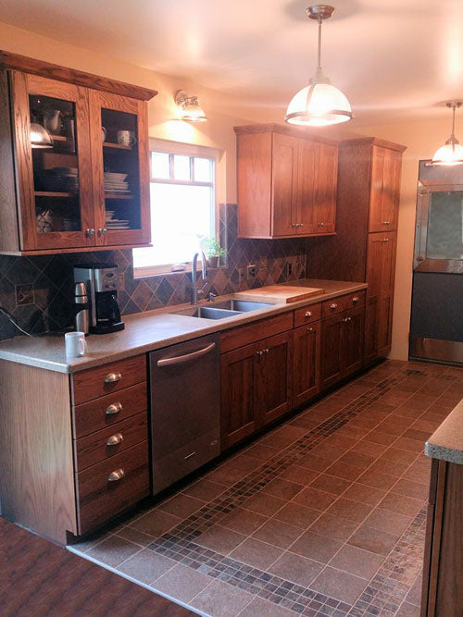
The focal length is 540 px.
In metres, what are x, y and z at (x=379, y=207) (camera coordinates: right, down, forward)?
(1.40, -0.96, 5.13)

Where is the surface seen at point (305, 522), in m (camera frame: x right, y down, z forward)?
(0.37, 1.08, 2.72)

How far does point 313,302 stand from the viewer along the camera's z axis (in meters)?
4.21

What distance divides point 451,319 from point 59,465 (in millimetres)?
4324

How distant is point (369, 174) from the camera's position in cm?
491

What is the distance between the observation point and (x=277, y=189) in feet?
13.9

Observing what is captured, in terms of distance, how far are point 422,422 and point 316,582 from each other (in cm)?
209

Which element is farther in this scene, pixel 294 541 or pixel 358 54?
pixel 358 54

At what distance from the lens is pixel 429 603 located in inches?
63.7

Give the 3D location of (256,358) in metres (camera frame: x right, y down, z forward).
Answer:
(0.17, 0.33, 3.57)

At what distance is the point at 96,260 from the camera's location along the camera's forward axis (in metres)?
3.22

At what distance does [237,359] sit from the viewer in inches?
133

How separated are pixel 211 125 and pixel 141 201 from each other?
1.30 metres

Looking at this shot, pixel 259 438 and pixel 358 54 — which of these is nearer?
pixel 358 54

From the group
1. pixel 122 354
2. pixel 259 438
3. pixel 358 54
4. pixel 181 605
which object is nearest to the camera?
pixel 181 605

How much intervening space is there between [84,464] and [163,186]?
2050 millimetres

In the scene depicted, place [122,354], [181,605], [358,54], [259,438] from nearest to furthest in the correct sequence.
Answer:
[181,605] → [122,354] → [358,54] → [259,438]

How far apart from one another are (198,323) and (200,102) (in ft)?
5.69

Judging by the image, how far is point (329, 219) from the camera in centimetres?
502

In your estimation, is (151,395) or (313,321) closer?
(151,395)

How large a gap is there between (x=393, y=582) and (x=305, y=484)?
34.5 inches

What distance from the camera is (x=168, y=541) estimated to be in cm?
255

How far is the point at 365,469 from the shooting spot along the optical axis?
3287 millimetres
